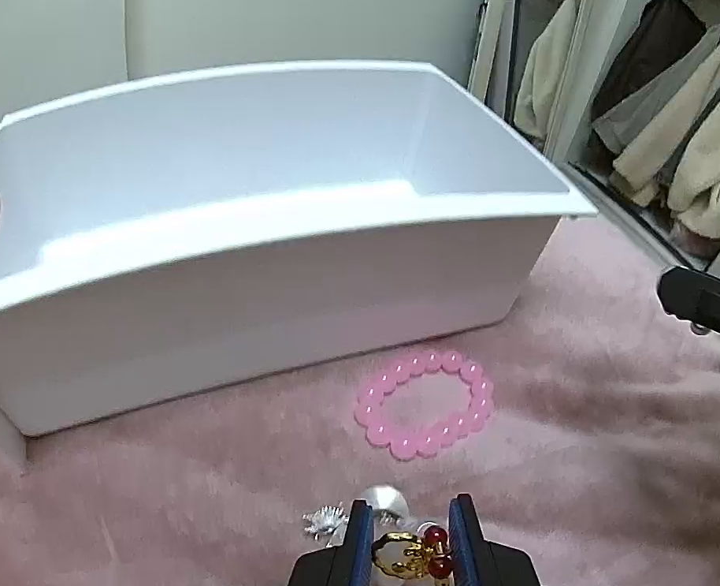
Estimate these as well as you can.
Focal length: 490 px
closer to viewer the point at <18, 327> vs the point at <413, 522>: point at <18, 327>
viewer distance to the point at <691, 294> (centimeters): 15
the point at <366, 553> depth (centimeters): 9
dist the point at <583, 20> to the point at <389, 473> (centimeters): 155
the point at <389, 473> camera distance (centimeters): 20
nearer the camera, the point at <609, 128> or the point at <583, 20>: point at <583, 20>
